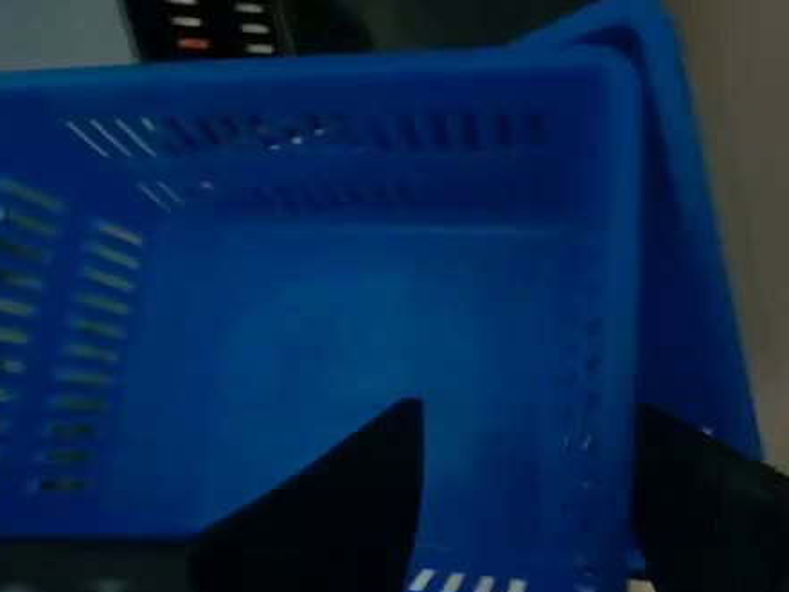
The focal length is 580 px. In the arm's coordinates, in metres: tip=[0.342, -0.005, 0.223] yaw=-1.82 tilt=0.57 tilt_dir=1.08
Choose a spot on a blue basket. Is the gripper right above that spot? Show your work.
Blue basket: pixel (239, 249)
Going straight down, the gripper lands at: (731, 284)
Gap right in the image ≈ -0.111 m
Gap up in the image ≈ 0.027 m
Image right, in the arm's axes = (cos(yaw), sin(yaw)) = (cos(-1.82), sin(-1.82)) = (-0.247, -0.969)
Image up, in the arm's axes = (-sin(yaw), cos(yaw)) = (0.969, -0.247)
Move = gap right × image right + gap up × image up = -0.111 × (-0.247, -0.969) + 0.027 × (0.969, -0.247) = (0.054, 0.101) m
New position = tip + move = (0.342, -0.005) + (0.054, 0.101) = (0.396, 0.096) m
Distance to move = √(0.054² + 0.101²) = 0.115 m
Lined up (within 0.02 m)? 0.115 ≥ 0.02, so no
